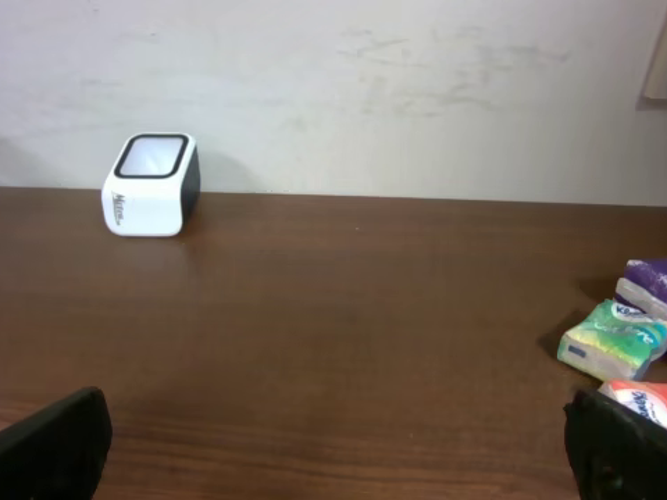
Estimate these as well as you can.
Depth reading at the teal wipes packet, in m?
0.319
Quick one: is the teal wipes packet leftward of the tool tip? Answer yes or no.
no
